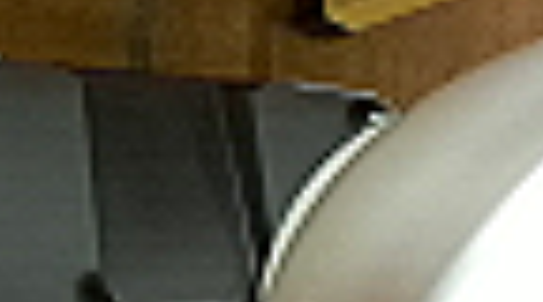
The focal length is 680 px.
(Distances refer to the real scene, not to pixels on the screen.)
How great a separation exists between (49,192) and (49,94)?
0.284ft

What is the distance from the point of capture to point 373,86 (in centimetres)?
126.0

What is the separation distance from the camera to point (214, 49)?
1039 millimetres

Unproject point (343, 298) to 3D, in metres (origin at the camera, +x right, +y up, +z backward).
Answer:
(0.019, -0.040, -0.195)

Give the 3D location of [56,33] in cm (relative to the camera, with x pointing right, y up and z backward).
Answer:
(-28.1, 15.5, -86.5)

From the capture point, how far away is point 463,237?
0.17 metres

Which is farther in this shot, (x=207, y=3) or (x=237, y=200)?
(x=207, y=3)

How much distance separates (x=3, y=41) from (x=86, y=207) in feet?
1.26

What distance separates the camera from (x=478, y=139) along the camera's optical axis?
194 mm

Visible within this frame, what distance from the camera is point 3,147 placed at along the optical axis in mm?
509

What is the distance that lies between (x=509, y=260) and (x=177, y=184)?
49.9cm

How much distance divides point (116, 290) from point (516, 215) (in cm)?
44.1

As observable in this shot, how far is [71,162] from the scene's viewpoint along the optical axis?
540mm

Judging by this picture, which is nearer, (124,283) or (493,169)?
(493,169)

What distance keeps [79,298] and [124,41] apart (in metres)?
0.51

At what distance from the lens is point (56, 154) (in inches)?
21.02

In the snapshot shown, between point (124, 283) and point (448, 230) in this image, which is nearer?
point (448, 230)

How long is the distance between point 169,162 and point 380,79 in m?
0.70

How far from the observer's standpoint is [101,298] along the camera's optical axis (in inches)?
20.00

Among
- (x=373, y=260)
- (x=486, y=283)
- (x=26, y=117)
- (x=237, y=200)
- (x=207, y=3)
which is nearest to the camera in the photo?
(x=486, y=283)

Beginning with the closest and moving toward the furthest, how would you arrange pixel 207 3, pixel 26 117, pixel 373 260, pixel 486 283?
pixel 486 283
pixel 373 260
pixel 26 117
pixel 207 3

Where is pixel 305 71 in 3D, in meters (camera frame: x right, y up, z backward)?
(0.051, 0.130, -1.156)

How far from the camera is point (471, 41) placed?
4.812 feet
